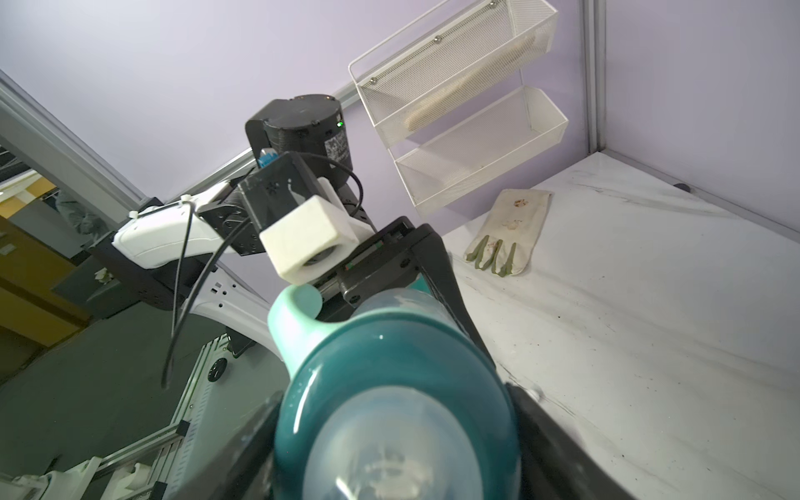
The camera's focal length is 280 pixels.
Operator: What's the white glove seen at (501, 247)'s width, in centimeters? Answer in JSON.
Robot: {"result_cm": 13.1}
